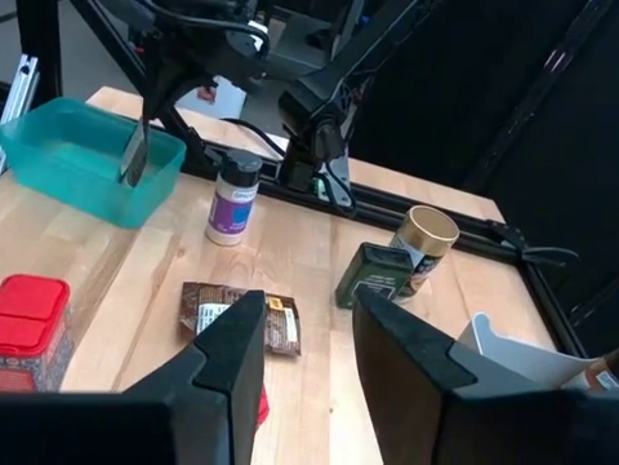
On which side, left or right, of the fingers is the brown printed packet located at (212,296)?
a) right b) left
b
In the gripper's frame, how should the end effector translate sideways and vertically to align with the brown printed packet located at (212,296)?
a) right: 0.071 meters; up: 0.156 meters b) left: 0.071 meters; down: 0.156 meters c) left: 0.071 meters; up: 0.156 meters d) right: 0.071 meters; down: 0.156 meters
b
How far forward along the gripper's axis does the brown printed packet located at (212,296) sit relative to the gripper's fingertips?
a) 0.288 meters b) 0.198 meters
a
